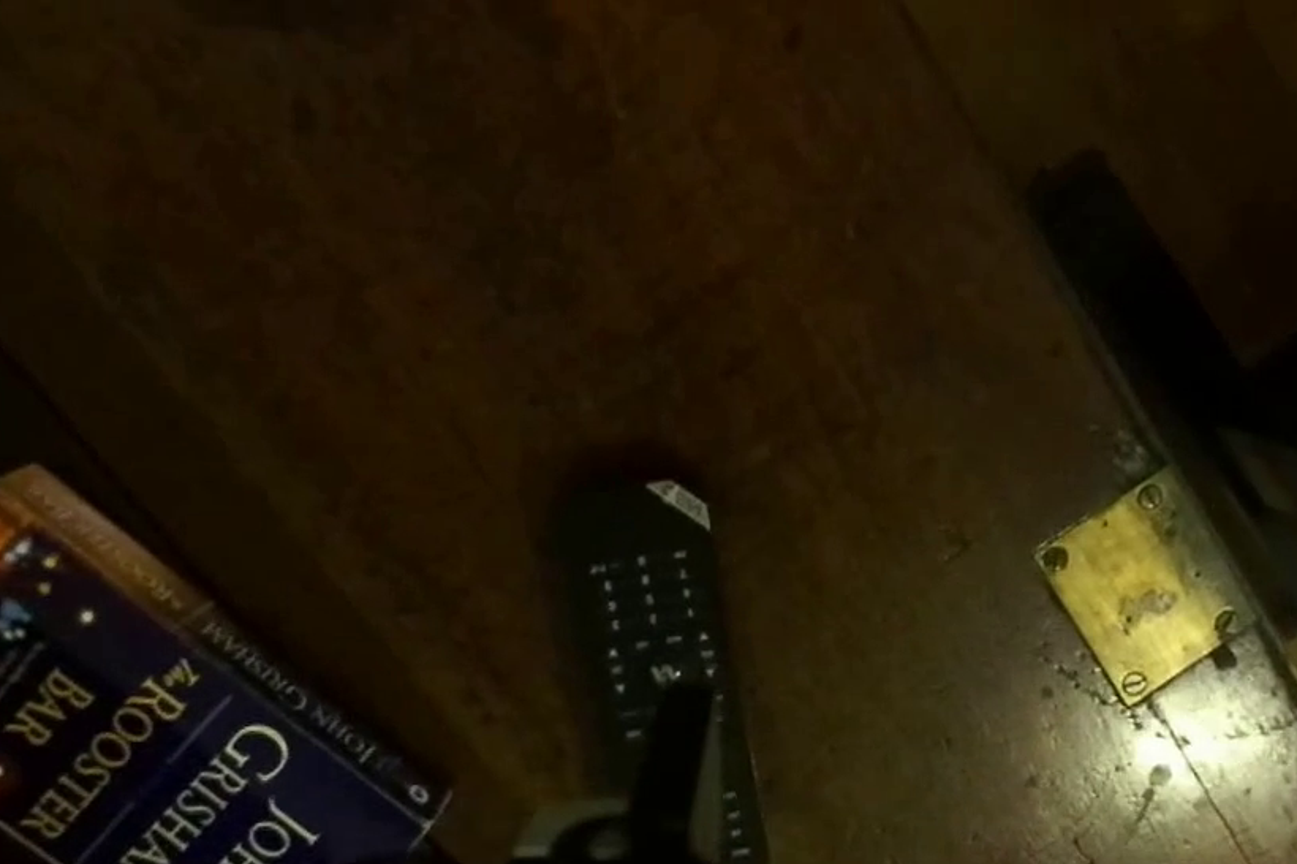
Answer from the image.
How much is the width of the brass plate @ x=1144, y=591?
A) 142 millimeters
B) 66 millimeters
C) 31 millimeters
D) 305 millimeters
B)
I want to know how far the book @ x=139, y=730 is from the camera.
A) 1567 millimeters
B) 417 millimeters
C) 215 millimeters
D) 809 millimeters
B)
